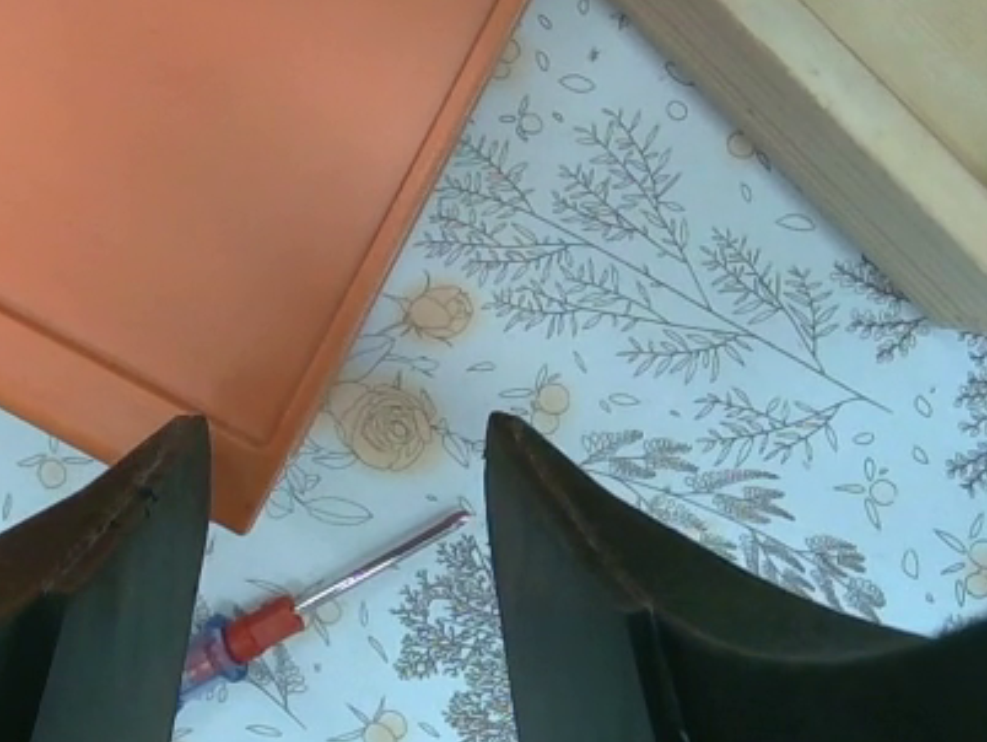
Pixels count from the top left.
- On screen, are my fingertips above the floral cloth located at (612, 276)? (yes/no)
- No.
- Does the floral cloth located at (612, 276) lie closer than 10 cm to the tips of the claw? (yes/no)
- No.
